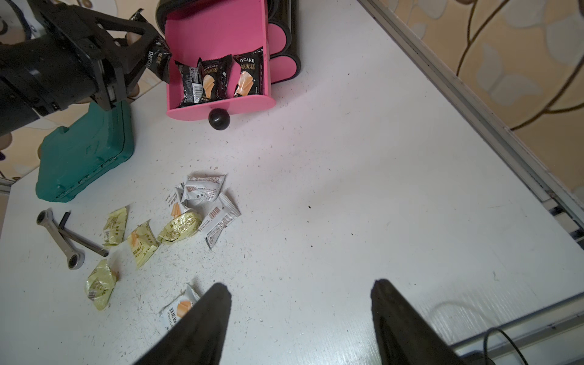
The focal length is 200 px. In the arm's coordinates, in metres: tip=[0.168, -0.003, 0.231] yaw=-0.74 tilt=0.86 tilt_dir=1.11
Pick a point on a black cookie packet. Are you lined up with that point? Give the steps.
Black cookie packet: pixel (191, 75)
Where the gripper would land if lowered vertically: (343, 272)
Error right in the picture: about -0.196 m
Error up in the picture: about 0.260 m
Picture right, in the arm's axes = (cos(yaw), sin(yaw)) = (cos(-0.74), sin(-0.74)) = (0.738, -0.674)
Picture up, in the arm's axes = (-sin(yaw), cos(yaw)) = (0.674, 0.738)
Move = error right * picture right + error up * picture up = -0.196 * (0.738, -0.674) + 0.260 * (0.674, 0.738) = (0.031, 0.324) m
Target = tip + move = (0.168, -0.003) + (0.031, 0.324) = (0.199, 0.321) m
Length of the move = sqrt(0.031^2 + 0.324^2) = 0.325 m
Lined up (within 0.02 m)? 0.325 >= 0.02, so no
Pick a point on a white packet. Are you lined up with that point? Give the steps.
White packet: pixel (224, 213)
Where the gripper would land if lowered vertically: (343, 272)
Error right in the picture: about -0.205 m
Error up in the picture: about 0.088 m
Picture right, in the arm's axes = (cos(yaw), sin(yaw)) = (cos(-0.74), sin(-0.74)) = (0.738, -0.674)
Picture up, in the arm's axes = (-sin(yaw), cos(yaw)) = (0.674, 0.738)
Move = error right * picture right + error up * picture up = -0.205 * (0.738, -0.674) + 0.088 * (0.674, 0.738) = (-0.092, 0.203) m
Target = tip + move = (0.168, -0.003) + (-0.092, 0.203) = (0.076, 0.200) m
Length of the move = sqrt((-0.092)^2 + 0.203^2) = 0.223 m
Lined up (within 0.02 m)? 0.223 >= 0.02, so no
